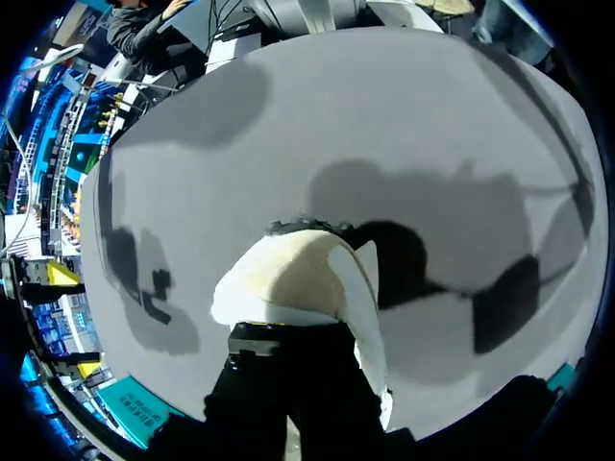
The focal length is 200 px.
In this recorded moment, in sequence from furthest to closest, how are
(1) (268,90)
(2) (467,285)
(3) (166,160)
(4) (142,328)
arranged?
(4) (142,328) > (3) (166,160) > (1) (268,90) > (2) (467,285)

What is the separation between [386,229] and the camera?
0.156 metres

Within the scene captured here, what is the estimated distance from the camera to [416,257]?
14.8 cm

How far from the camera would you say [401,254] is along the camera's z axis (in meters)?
0.152

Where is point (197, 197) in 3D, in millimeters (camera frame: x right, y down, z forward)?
(-116, -37, 207)

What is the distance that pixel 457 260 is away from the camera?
137 millimetres

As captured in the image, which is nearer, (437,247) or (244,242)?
(437,247)

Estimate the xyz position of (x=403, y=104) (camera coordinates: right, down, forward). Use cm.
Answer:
(9.7, -11.9, 14.8)

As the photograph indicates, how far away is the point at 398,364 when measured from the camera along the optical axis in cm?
14.8

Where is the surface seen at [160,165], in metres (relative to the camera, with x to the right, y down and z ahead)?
(-0.199, -0.091, 0.230)

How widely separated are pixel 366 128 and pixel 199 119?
0.667 ft

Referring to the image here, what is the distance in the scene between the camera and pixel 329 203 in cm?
16.9

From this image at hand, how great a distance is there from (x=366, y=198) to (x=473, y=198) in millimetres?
105

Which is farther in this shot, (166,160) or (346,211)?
(166,160)

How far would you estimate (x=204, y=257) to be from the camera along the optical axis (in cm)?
20.4

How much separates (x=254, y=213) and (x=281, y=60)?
0.626ft

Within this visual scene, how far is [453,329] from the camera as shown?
0.442 feet

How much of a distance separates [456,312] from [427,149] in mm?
151

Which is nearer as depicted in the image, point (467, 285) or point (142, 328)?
point (467, 285)

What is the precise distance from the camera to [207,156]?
205mm

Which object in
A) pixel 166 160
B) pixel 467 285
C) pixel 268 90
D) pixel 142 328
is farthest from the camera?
pixel 142 328

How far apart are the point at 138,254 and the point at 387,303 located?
34.2 cm

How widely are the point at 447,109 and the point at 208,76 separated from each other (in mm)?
309
